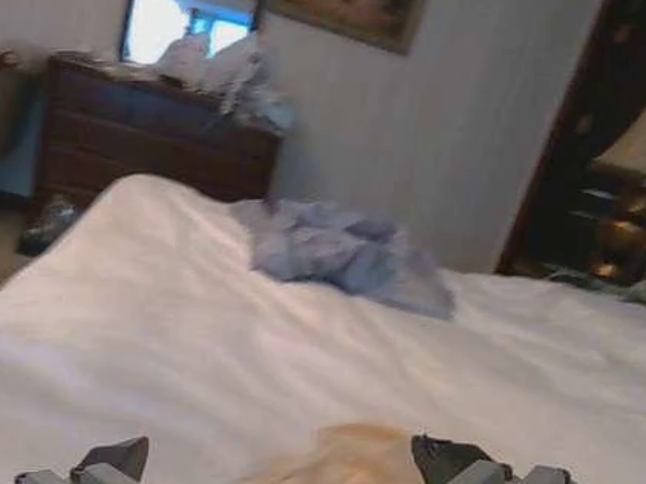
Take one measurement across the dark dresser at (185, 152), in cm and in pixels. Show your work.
Real span ≈ 113.6 cm
Edge pixels: (42, 135), (275, 163)
Span in pixels = √((275 − 42)² + (163 − 135)²) = 235 px
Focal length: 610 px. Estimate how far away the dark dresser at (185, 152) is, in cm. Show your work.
Depth = focal length × real span / span in pixels = 610 × 113.6 / 235 = 294.9 cm
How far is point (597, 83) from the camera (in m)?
3.34
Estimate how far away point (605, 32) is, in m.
3.28
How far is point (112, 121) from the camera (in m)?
2.90
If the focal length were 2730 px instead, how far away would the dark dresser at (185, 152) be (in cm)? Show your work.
Depth = focal length × real span / span in pixels = 2730 × 113.6 / 235 = 1319.7 cm
